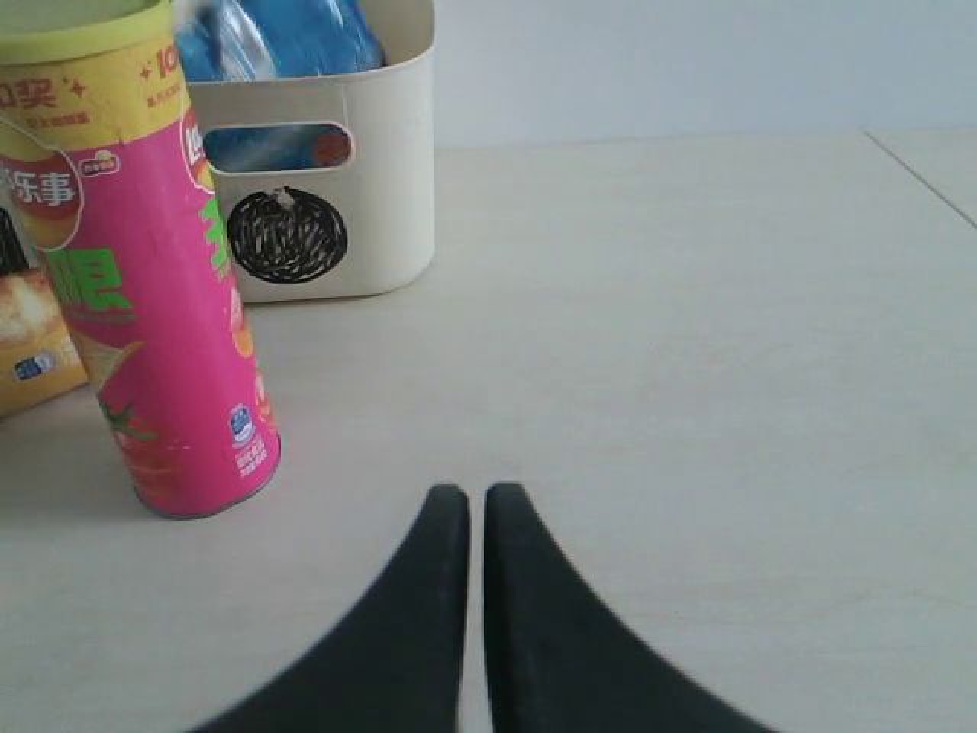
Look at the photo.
Query: In this wrist-cam shot, is the pink tube right of the fingers?
(1) No
(2) Yes
Result: (1) No
Query: how far r the fingers from the circle bin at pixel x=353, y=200
(1) 33 centimeters
(2) 65 centimeters
(3) 126 centimeters
Result: (1) 33 centimeters
Query: From the fingertips, how far forward (along the gripper axis) is the pink tube?
(1) 15 centimeters
(2) 30 centimeters
Result: (1) 15 centimeters
